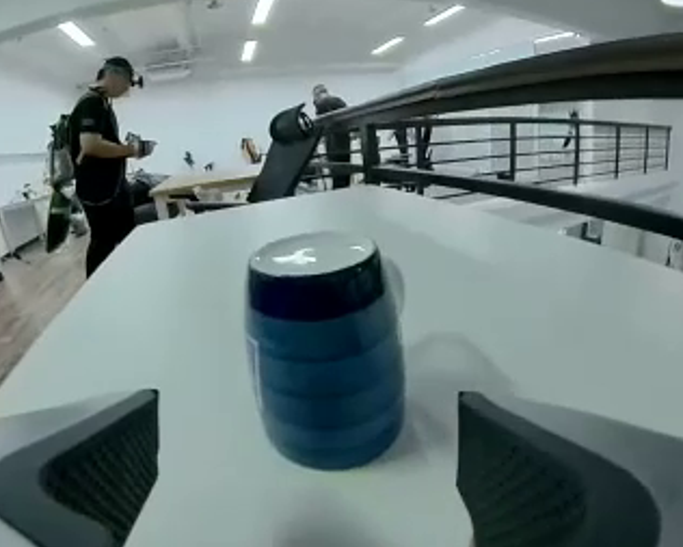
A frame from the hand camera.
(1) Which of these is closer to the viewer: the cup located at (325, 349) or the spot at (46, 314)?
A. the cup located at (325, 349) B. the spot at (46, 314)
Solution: A
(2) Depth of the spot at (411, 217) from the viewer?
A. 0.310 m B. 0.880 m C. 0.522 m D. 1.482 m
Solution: C
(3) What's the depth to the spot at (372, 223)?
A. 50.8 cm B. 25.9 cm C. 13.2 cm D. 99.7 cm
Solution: A
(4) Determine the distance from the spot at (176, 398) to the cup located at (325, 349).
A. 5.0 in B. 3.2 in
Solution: A
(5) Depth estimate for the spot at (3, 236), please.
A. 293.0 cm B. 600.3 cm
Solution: A
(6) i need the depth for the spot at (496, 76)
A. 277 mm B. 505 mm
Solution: B
